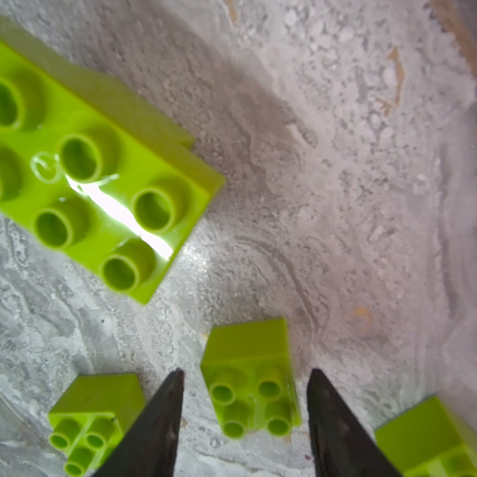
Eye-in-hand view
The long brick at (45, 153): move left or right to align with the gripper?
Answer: right
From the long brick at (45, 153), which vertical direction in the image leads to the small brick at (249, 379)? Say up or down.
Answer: down
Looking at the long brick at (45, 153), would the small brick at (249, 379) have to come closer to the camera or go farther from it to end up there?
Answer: closer
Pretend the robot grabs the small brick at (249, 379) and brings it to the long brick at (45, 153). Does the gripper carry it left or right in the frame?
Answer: left
